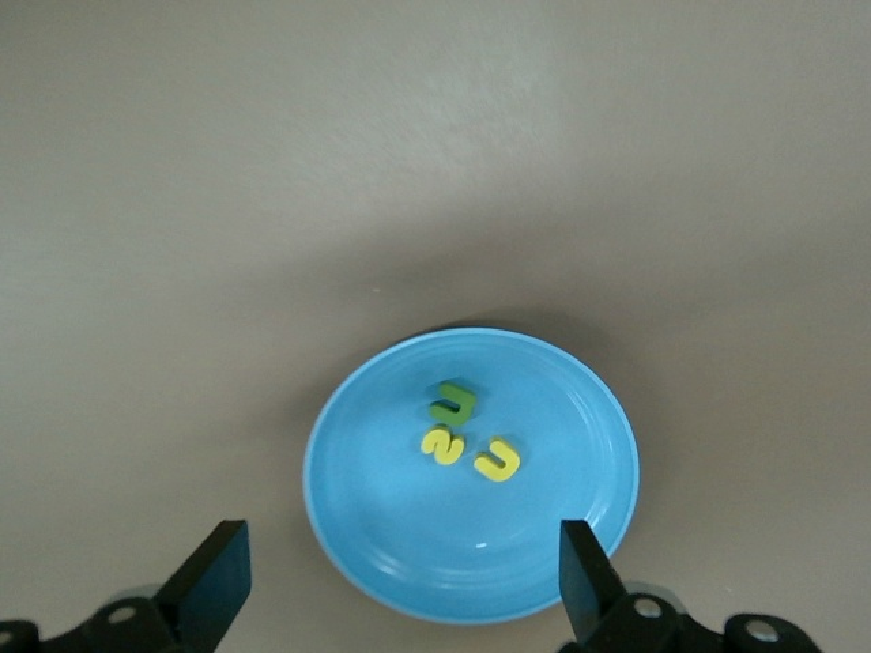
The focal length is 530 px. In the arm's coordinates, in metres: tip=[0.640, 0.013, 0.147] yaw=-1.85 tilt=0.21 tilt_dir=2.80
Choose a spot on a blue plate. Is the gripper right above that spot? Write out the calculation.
Blue plate: at (449, 544)
Going straight down, the gripper lands at: (424, 366)
Gap right in the picture ≈ 0.013 m
Gap up in the picture ≈ -0.121 m
Picture right, in the arm's axes = (cos(yaw), sin(yaw)) = (cos(-1.85), sin(-1.85)) = (-0.276, -0.961)
Picture up, in the arm's axes = (-sin(yaw), cos(yaw)) = (0.961, -0.276)
Move = gap right × picture right + gap up × picture up = 0.013 × (-0.276, -0.961) + (-0.121) × (0.961, -0.276) = (-0.120, 0.021) m
New position = tip + move = (0.640, 0.013) + (-0.120, 0.021) = (0.520, 0.034) m
Length of the move = √((-0.120)² + 0.021²) = 0.122 m
Lined up (within 0.02 m)? 0.122 ≥ 0.02, so no
